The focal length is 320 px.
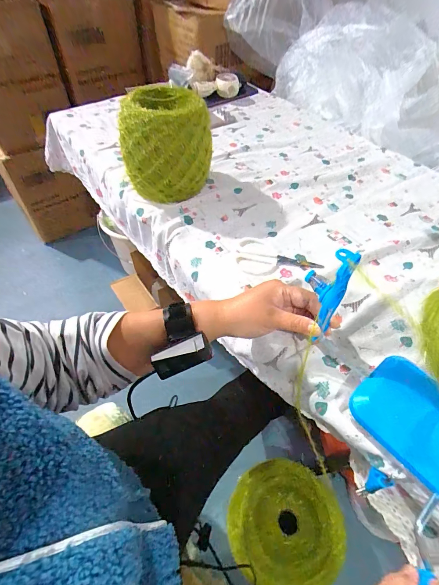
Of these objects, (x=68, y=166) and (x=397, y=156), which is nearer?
(x=397, y=156)

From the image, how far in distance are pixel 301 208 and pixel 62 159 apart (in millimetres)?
794

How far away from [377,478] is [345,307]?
21.8 centimetres

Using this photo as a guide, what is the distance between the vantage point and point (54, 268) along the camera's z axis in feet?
5.95

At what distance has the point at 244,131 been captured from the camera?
2.697 feet

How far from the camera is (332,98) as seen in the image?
34.25 inches

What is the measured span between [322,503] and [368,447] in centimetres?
62.3

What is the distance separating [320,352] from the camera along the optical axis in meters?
0.41

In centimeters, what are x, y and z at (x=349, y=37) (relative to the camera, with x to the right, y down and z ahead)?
(36.2, -71.1, 88.4)

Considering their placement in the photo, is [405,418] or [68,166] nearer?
[405,418]

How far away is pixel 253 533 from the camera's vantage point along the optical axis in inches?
30.96

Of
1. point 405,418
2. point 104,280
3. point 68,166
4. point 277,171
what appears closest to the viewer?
point 405,418

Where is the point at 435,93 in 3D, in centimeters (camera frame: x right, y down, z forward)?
(61.2, -56.4, 89.8)

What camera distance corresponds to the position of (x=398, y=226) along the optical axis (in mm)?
588

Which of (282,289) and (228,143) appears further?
(228,143)

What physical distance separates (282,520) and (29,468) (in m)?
0.80

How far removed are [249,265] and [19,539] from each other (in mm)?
408

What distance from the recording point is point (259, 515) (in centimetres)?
81.1

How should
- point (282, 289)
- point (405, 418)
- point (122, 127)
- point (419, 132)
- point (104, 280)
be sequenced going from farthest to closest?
point (104, 280) → point (419, 132) → point (122, 127) → point (282, 289) → point (405, 418)

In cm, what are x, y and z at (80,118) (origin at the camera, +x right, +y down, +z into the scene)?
(-38.3, -48.2, 87.7)

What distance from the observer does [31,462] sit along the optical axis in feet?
0.72

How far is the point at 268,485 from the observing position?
854 millimetres

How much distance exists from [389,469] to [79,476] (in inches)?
12.14
